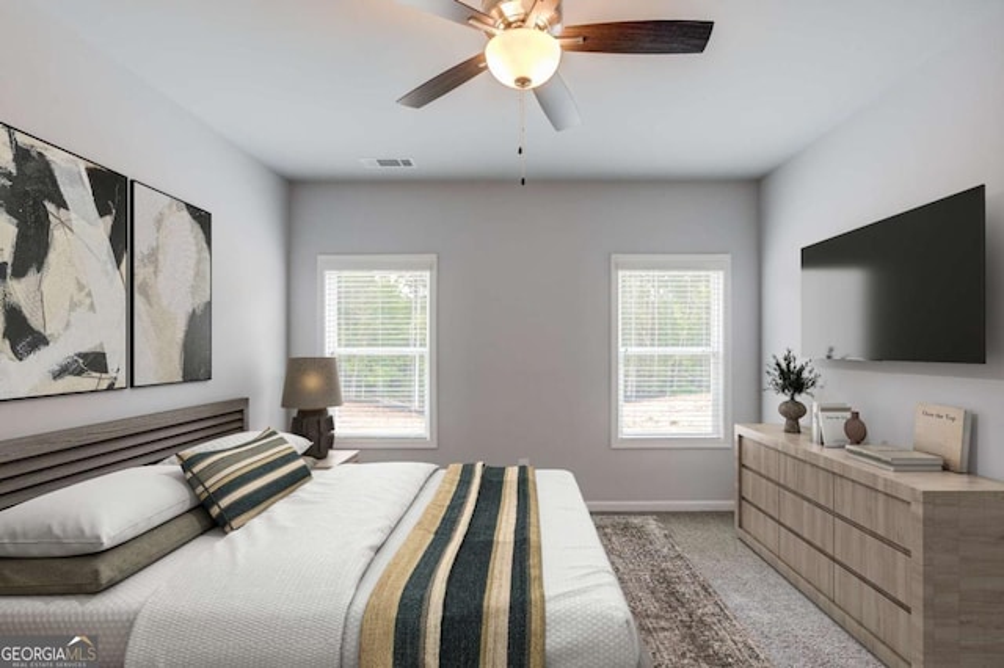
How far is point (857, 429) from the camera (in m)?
3.176
